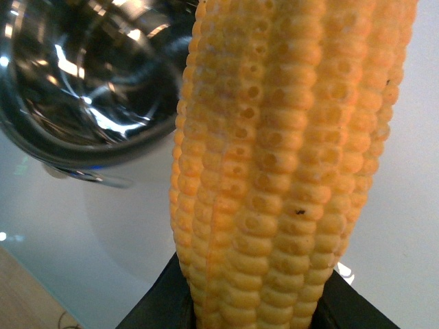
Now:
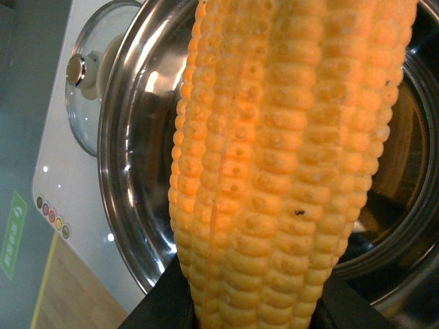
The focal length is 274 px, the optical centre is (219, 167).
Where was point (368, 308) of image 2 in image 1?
on the gripper
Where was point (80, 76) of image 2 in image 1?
out of view
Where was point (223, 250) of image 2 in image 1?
moved
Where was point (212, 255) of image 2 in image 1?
moved
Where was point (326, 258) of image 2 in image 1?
on the gripper
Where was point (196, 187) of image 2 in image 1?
moved
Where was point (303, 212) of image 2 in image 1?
moved
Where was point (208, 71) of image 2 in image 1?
moved
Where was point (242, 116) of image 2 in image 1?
moved
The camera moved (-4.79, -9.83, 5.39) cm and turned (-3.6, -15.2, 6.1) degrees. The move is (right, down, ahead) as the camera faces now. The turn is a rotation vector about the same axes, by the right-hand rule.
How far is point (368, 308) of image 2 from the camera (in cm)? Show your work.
Match in image 1: it moves with the camera, so can't triangulate
Estimated depth ≈ 6.1 cm
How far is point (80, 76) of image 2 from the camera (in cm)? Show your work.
Match in image 1: out of view, so can't triangulate
Estimated depth ≈ 34.3 cm
